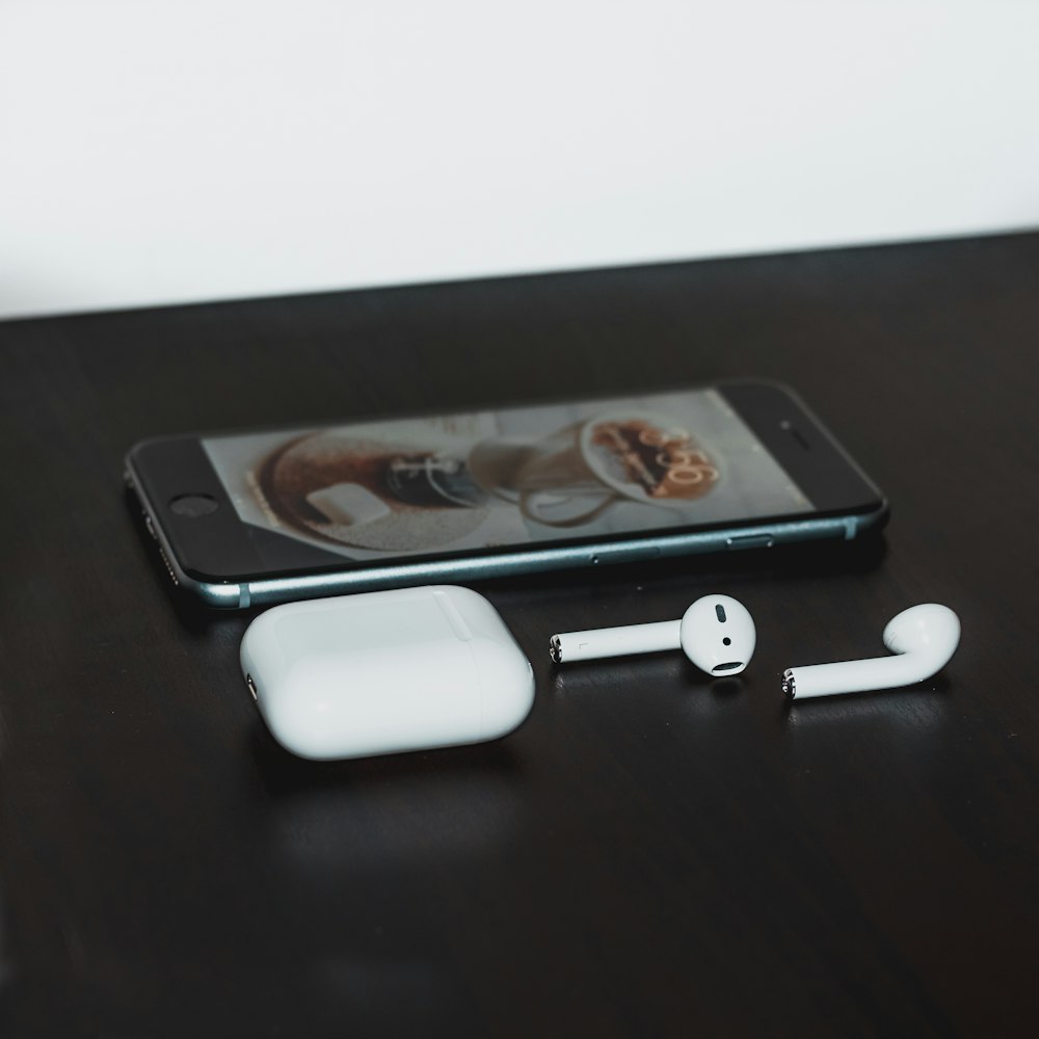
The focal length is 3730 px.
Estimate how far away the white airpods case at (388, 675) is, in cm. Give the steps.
Edges: (249, 689), (526, 656)
Real size across the line of sight: about 4.6 cm
Size in pixels = sqrt((526 - 249)^2 + (689 - 656)^2) = 279 px
Distance from the camera = focal length * real size / size in pixels = 3730 * 4.6 / 279 = 61.5 cm
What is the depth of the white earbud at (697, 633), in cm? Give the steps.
Edges: (552, 637), (753, 655)
Real size across the line of sight: about 3.5 cm
Size in pixels = sqrt((753 - 552)^2 + (655 - 637)^2) = 202 px
Distance from the camera = focal length * real size / size in pixels = 3730 * 3.5 / 202 = 64.6 cm
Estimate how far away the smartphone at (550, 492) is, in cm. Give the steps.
Edges: (148, 530), (853, 458)
Real size across the line of sight: about 13.1 cm
Size in pixels = sqrt((853 - 148)^2 + (530 - 458)^2) = 709 px
Distance from the camera = focal length * real size / size in pixels = 3730 * 13.1 / 709 = 68.9 cm
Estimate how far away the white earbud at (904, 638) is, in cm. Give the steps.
Edges: (788, 698), (956, 613)
Real size across the line of sight: about 3.3 cm
Size in pixels = sqrt((956 - 788)^2 + (698 - 613)^2) = 188 px
Distance from the camera = focal length * real size / size in pixels = 3730 * 3.3 / 188 = 65.5 cm
